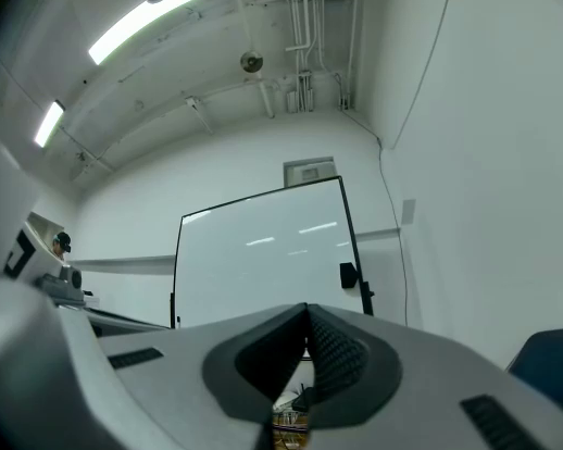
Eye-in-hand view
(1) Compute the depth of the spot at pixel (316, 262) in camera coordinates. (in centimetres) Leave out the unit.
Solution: 75.0
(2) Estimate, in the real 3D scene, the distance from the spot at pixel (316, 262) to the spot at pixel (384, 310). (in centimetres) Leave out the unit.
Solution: 68.3
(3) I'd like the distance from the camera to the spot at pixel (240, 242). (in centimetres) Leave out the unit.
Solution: 94.1
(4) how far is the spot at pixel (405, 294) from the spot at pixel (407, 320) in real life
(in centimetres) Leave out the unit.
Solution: 18.9
